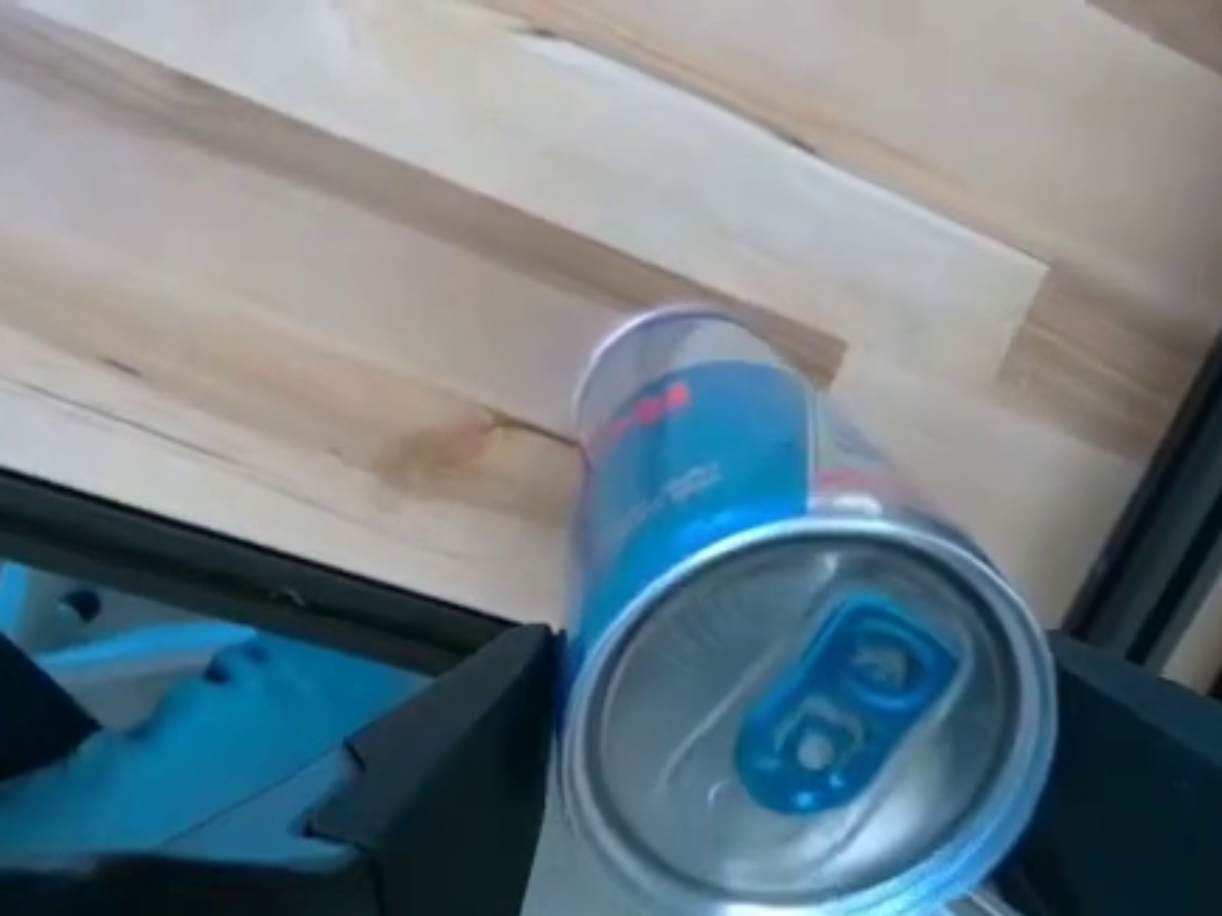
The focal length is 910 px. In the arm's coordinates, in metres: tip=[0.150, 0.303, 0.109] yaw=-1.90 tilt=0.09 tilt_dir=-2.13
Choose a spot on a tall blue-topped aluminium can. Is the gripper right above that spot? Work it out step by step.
Tall blue-topped aluminium can: pixel (804, 684)
Spot straight below the gripper: (807, 663)
Error right in the picture ≈ -0.003 m
Error up in the picture ≈ 0.004 m
Picture right, in the arm's axes = (cos(yaw), sin(yaw)) = (cos(-1.90), sin(-1.90)) = (-0.323, -0.946)
Picture up, in the arm's axes = (-sin(yaw), cos(yaw)) = (0.946, -0.323)
Move = error right × picture right + error up × picture up = -0.003 × (-0.323, -0.946) + 0.004 × (0.946, -0.323) = (0.005, 0.002) m
Goal = tip + move = (0.150, 0.303) + (0.005, 0.002) = (0.155, 0.305) m
Length of the move = √(0.005² + 0.002²) = 0.005 m
Lined up (within 0.02 m)? 0.005 < 0.02, so yes
